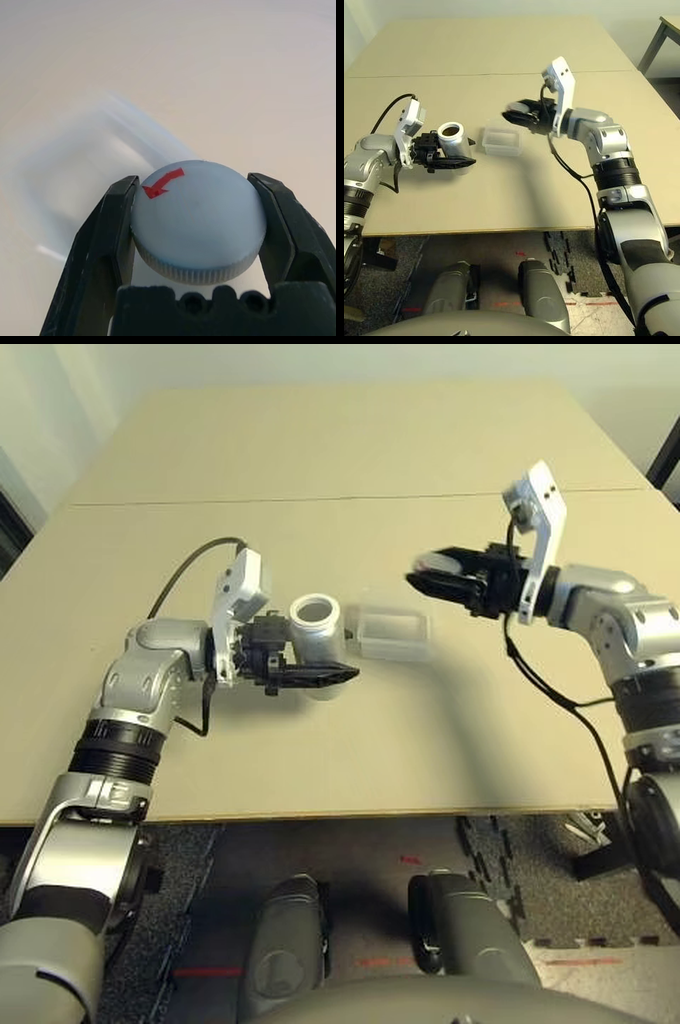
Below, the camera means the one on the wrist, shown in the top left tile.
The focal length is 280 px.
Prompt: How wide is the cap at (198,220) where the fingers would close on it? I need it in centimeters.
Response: 4.8cm

